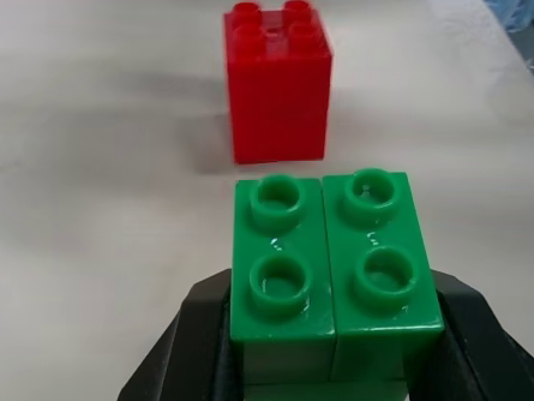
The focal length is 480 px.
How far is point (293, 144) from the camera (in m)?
0.152
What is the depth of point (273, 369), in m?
0.079
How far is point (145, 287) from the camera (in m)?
0.125
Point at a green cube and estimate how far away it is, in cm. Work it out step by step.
Pixel: (339, 279)
Edges: (231, 295), (434, 287)
Size in pixels = sqrt((434 - 231)^2 + (295 - 287)^2) = 203 px
Real size: about 3.3 cm
Depth = focal length * real size / size in pixels = 480 * 3.3 / 203 = 7.8 cm
